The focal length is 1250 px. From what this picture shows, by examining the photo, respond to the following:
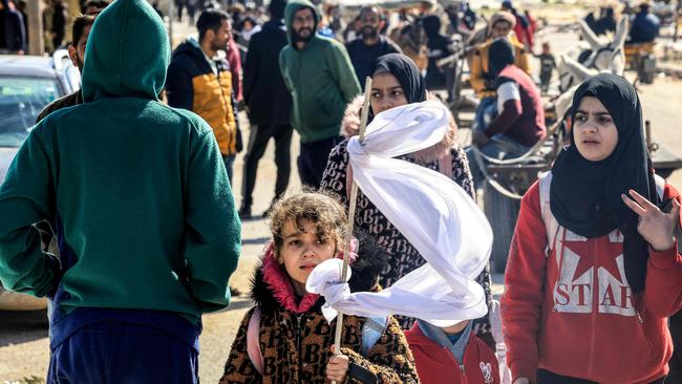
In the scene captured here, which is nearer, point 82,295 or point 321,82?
point 82,295

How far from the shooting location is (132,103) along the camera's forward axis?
3543mm

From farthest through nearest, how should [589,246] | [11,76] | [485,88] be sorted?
[485,88], [11,76], [589,246]

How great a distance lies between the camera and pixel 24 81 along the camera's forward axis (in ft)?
28.3

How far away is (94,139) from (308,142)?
5.51m

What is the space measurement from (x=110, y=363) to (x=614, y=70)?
7366 mm

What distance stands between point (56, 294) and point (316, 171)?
5.20 m

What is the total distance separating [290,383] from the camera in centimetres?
373

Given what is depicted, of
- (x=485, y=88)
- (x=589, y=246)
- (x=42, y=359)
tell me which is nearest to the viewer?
(x=589, y=246)

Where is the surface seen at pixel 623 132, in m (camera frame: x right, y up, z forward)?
(0.96, 0.20, 4.23)

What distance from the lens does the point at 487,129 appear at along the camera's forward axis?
922cm

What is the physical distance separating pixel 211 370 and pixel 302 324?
3.14 m

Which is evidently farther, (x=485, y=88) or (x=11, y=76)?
(x=485, y=88)

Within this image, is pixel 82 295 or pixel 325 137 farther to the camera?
pixel 325 137

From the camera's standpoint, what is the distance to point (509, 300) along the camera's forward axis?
4363mm

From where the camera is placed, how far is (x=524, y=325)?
4.31 metres

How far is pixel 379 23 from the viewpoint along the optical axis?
37.3 feet

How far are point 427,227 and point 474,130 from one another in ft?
19.6

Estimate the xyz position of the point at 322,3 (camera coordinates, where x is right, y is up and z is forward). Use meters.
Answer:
(-0.58, 5.93, 39.34)

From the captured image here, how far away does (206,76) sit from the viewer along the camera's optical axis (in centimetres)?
841

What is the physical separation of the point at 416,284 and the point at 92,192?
976 millimetres

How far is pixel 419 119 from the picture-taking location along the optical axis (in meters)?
3.82

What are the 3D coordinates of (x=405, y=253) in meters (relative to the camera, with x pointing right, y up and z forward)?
(0.25, -0.24, 4.85)
